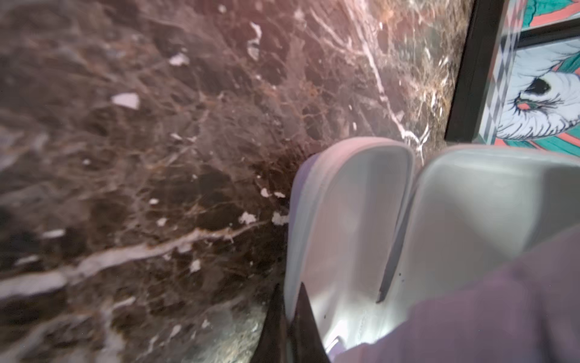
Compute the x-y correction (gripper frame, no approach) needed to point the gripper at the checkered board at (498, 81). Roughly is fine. In the gripper frame, pointing the fingers straight at the checkered board at (498, 81) calls for a shift of 28 cm to the right and 7 cm up.
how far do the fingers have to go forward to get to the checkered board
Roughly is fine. In the pointing direction, the distance still to close between the jaws and the checkered board is 23 cm.
